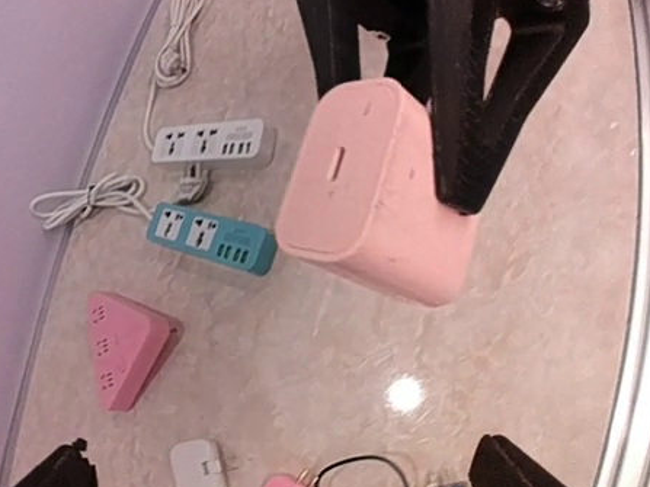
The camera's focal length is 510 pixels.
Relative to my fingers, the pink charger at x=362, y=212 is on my right.
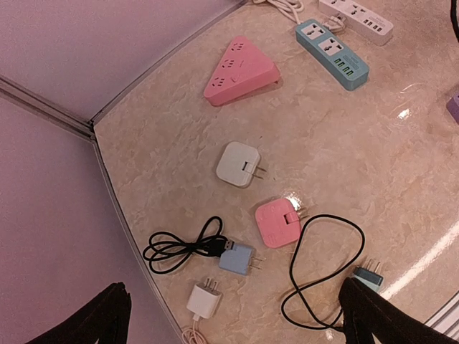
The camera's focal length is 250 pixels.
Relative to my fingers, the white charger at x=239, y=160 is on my right.
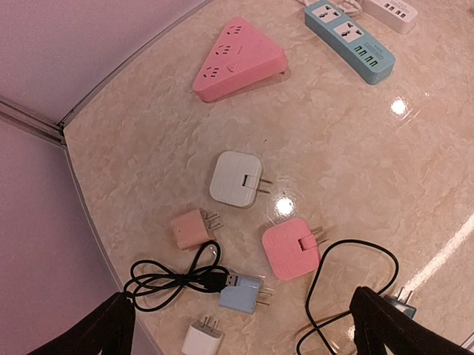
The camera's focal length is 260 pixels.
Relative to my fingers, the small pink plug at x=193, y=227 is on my left.
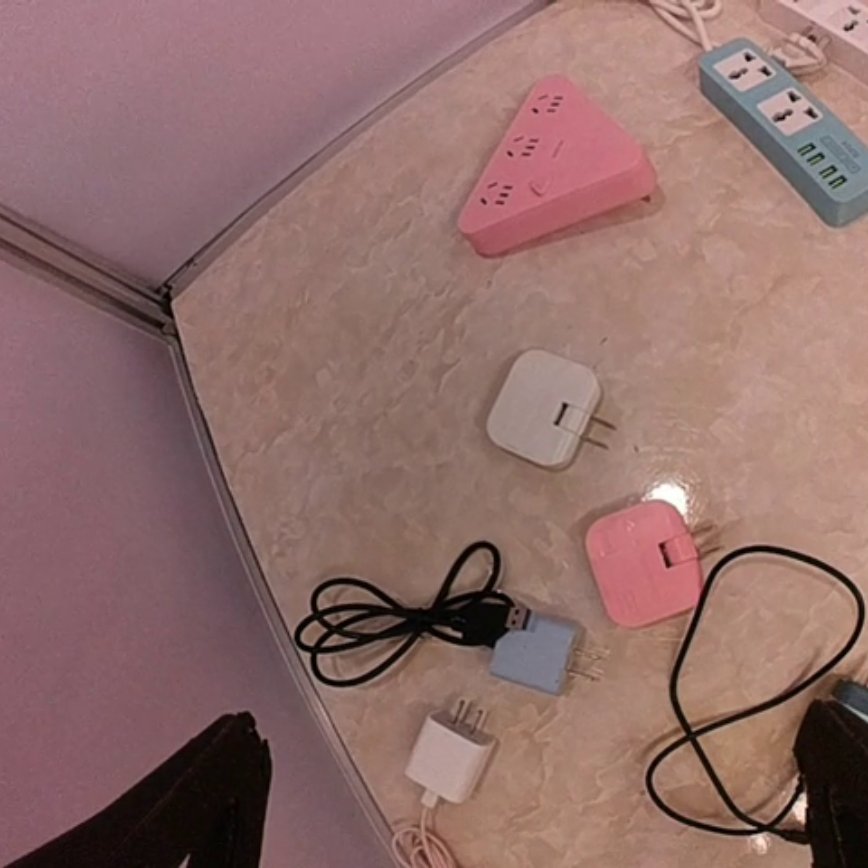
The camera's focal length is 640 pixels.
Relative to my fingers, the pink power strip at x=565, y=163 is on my right.
